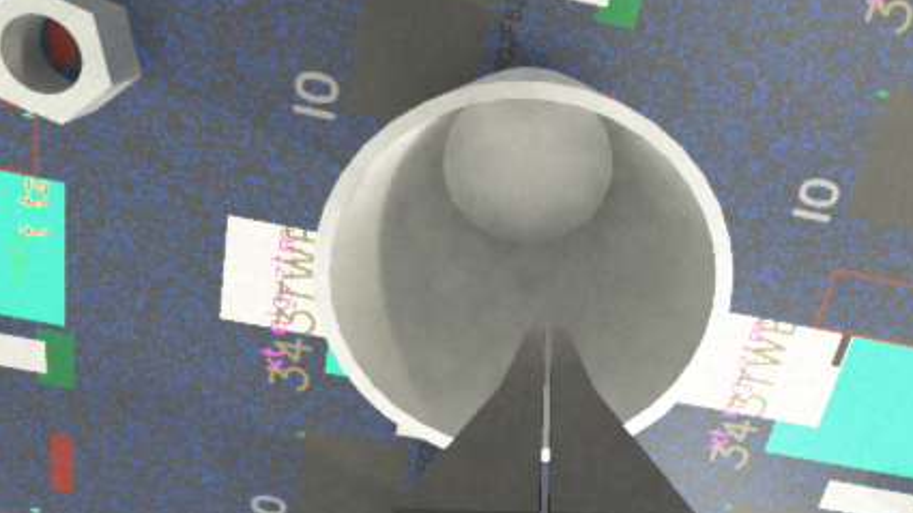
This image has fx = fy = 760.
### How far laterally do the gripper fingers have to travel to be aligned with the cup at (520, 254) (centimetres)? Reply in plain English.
Something like 0.9 cm to the left.

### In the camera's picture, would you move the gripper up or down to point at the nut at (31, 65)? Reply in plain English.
Move the hand up.

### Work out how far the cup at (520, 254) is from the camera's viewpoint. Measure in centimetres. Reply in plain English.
22.7 cm.

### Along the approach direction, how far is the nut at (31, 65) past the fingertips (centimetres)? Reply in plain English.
Roughly 9.3 cm ahead of the tips.

